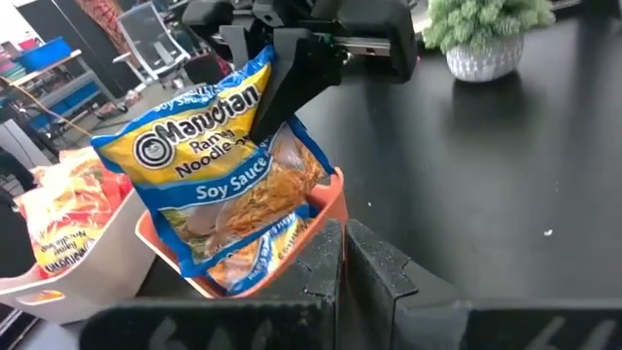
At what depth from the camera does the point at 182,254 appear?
8.38 inches

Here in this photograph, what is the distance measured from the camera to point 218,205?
8.54 inches

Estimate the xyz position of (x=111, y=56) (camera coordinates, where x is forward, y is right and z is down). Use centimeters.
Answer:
(466.9, -303.7, -181.4)

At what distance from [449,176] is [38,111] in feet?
12.162

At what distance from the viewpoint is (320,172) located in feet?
0.826

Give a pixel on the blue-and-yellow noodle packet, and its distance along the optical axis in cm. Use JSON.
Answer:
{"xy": [224, 175], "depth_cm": 21.2}

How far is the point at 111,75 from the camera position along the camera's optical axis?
4.690m

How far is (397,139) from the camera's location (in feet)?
1.339

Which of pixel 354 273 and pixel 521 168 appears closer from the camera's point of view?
pixel 354 273

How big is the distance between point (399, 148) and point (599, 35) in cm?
31.7

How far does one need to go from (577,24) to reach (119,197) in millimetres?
671

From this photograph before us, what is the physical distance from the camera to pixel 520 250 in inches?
9.56

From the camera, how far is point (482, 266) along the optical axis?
0.800ft

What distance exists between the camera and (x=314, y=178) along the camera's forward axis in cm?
24.8

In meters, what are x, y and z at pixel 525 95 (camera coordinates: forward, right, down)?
(0.380, 0.258, -0.100)

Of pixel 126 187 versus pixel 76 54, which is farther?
pixel 76 54

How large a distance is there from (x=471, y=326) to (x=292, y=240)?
209mm

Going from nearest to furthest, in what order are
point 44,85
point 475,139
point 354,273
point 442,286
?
point 442,286 < point 354,273 < point 475,139 < point 44,85
